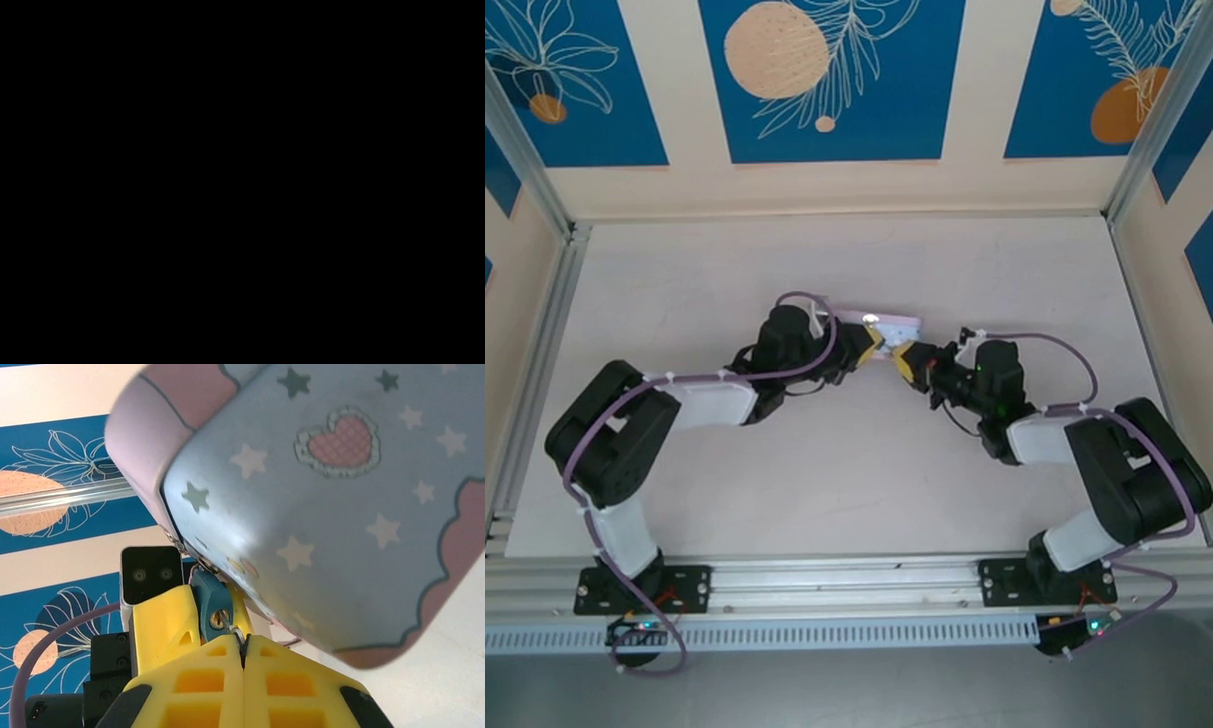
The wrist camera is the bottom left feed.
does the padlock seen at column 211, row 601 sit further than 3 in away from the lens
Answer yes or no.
yes

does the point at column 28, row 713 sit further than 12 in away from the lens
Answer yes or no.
no

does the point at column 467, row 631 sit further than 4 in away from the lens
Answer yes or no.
yes

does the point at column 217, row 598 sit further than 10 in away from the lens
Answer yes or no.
no

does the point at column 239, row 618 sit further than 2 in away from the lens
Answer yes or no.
yes

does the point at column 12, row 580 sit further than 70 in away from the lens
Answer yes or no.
no

